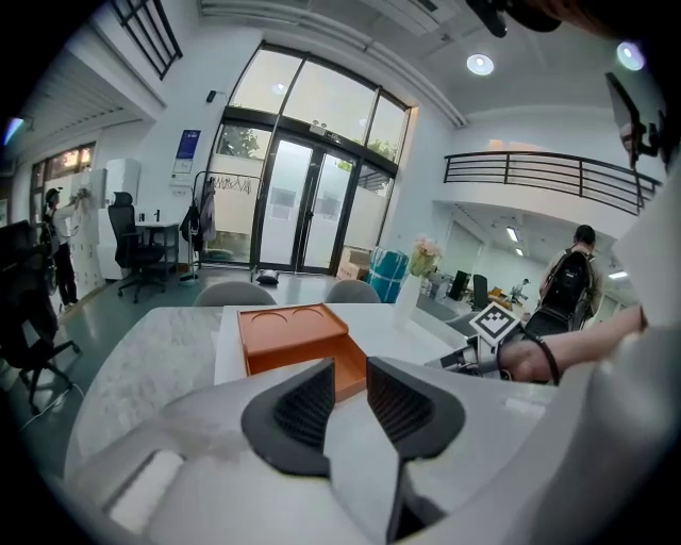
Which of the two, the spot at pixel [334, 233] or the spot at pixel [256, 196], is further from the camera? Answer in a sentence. In terms of distance to the camera, between the spot at pixel [334, 233] and the spot at pixel [256, 196] the larger belongs to the spot at pixel [334, 233].
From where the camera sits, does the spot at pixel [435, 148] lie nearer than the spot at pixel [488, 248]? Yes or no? Yes
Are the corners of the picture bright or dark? The corners are dark, as in a round fisheye view.
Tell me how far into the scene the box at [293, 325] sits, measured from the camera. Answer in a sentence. The distance from the camera to the box at [293, 325] comes out to 0.36 m.
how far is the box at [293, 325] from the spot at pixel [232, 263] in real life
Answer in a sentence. The real-world distance between the spot at pixel [232, 263] and the box at [293, 325] is approximately 2.69 m.
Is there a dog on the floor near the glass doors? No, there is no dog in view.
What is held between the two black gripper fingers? Nothing is held between them; the fingers are open and empty.
